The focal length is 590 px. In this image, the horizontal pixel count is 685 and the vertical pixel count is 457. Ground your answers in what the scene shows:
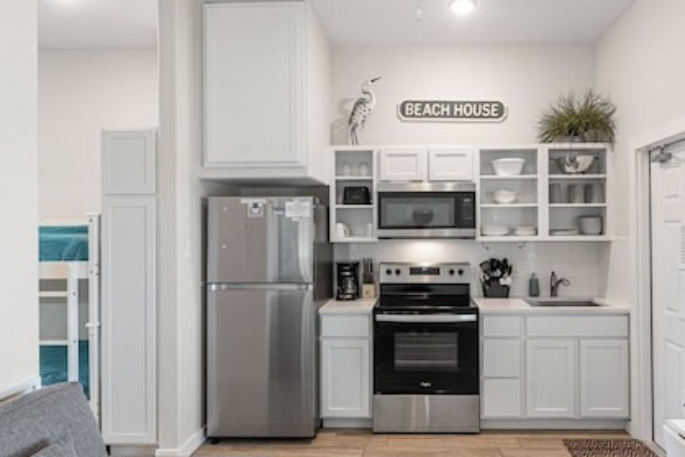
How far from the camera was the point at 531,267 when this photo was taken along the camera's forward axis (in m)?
4.73

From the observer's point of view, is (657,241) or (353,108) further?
(353,108)

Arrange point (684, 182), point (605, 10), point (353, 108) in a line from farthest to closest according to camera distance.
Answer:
point (353, 108)
point (605, 10)
point (684, 182)

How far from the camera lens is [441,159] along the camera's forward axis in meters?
4.52

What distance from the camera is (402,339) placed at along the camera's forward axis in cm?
421

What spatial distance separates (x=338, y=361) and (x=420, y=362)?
1.90ft

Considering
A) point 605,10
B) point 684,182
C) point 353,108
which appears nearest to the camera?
point 684,182

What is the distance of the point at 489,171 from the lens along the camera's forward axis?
4673mm

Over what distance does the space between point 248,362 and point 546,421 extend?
211 cm

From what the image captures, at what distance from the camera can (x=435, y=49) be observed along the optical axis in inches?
189

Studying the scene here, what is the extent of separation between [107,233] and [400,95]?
2.43 m

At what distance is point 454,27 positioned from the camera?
429cm

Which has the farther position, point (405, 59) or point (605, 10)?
point (405, 59)

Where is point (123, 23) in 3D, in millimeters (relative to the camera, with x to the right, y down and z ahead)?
(-1609, -1527, 4504)

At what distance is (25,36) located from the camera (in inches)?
88.1

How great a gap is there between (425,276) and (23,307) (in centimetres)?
290

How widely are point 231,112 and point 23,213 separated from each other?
187 cm

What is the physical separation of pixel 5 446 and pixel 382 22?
135 inches

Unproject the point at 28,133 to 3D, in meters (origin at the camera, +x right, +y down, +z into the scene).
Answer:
(-1.12, -0.35, 2.27)

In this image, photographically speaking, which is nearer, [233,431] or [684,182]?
[684,182]

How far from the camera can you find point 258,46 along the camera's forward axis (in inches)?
153

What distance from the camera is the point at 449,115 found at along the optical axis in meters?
4.78

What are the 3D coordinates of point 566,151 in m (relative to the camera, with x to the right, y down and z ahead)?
(1.74, -0.60, 4.43)
